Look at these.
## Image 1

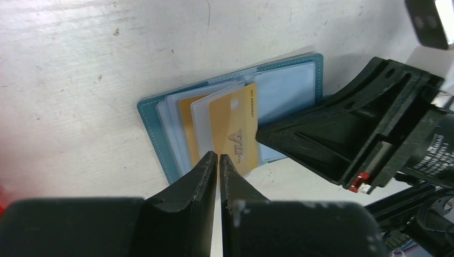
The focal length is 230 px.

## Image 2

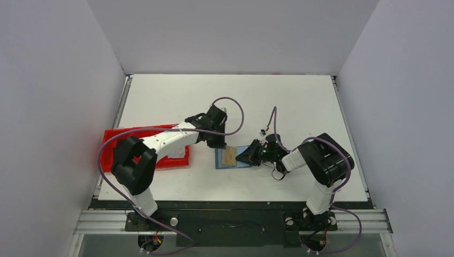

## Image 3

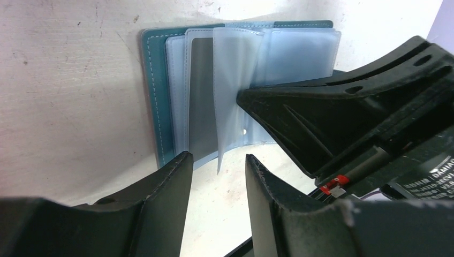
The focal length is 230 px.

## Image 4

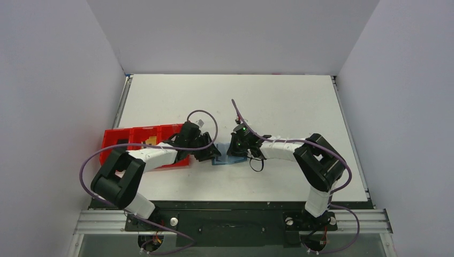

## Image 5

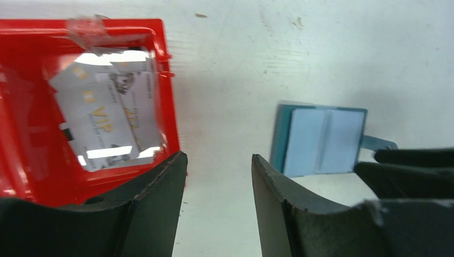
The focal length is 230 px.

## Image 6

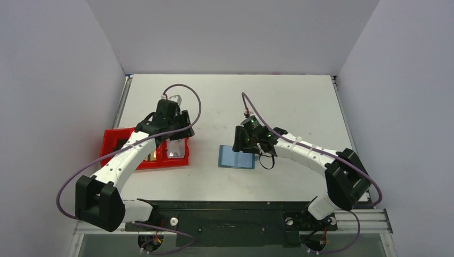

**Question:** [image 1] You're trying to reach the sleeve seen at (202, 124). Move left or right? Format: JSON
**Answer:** {"value": "left"}

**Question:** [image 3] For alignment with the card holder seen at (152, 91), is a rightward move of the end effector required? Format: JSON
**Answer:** {"value": false}

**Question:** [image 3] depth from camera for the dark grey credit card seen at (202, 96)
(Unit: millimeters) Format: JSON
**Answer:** {"value_mm": 163}

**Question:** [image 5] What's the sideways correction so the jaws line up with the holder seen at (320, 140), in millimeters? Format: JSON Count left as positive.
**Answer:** {"left_mm": -140}

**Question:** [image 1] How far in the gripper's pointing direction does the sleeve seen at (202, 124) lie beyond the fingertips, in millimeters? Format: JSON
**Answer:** {"value_mm": 27}

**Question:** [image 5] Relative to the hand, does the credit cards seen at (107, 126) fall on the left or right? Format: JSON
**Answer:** {"value": "left"}

